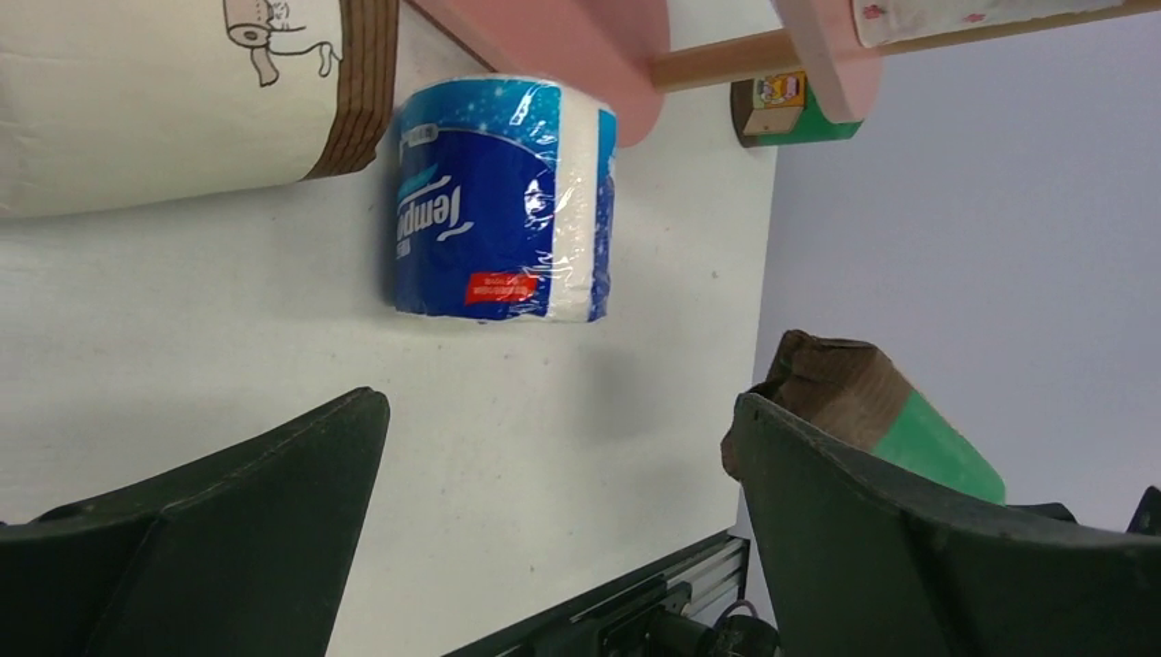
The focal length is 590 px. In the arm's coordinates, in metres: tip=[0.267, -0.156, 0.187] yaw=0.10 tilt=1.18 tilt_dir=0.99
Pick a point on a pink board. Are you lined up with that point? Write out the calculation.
Pink board: at (586, 44)
Spot straight below the gripper: (214, 352)
Error right in the picture: about 0.229 m
Error up in the picture: about 0.192 m
Picture right, in the arm's axes = (cos(yaw), sin(yaw)) = (cos(0.10), sin(0.10)) = (0.995, 0.100)
Picture up, in the arm's axes = (-sin(yaw), cos(yaw)) = (-0.100, 0.995)
Move = error right * picture right + error up * picture up = 0.229 * (0.995, 0.100) + 0.192 * (-0.100, 0.995) = (0.209, 0.214) m
New position = tip + move = (0.267, -0.156) + (0.209, 0.214) = (0.476, 0.058) m
Distance to move = sqrt(0.209^2 + 0.214^2) = 0.299 m
Lined up (within 0.02 m)? 0.299 >= 0.02, so no
